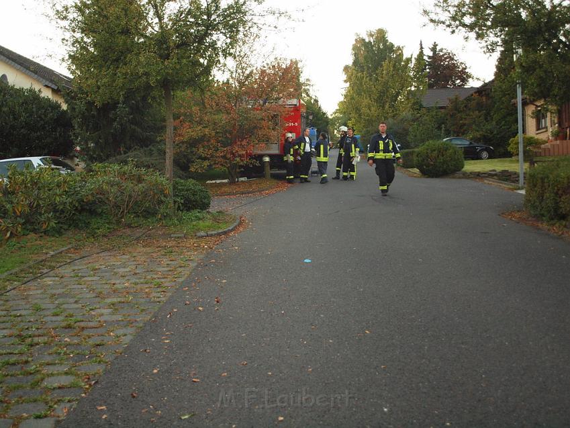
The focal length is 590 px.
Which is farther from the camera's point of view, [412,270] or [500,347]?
[412,270]

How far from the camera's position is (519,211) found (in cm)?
1229

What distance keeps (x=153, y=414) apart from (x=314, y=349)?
1.50m

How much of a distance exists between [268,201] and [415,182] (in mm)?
6467

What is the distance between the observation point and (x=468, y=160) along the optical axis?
34.2 m

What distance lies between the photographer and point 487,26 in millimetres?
11842

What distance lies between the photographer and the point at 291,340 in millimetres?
4941

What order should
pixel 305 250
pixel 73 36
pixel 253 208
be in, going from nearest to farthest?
pixel 305 250 → pixel 73 36 → pixel 253 208

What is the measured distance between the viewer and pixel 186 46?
11470 millimetres

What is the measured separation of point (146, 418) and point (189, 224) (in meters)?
7.67

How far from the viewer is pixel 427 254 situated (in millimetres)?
8382

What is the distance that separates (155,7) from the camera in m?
11.1

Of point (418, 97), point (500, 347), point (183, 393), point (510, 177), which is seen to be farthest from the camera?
point (418, 97)

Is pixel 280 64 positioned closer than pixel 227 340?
No

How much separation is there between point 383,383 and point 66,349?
261 cm

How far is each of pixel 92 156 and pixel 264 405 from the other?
19.4m

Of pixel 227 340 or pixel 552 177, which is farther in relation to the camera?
pixel 552 177

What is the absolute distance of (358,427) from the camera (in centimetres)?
345

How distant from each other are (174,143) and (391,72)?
3361cm

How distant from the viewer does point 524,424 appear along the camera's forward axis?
11.2 feet

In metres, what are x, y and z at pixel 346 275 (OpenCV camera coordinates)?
(0.75, 0.74, 7.23)

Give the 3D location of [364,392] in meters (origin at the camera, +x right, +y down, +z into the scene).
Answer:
(0.53, 1.17, 3.91)

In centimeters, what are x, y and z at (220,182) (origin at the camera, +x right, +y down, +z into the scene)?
(-238, -117, 2192)
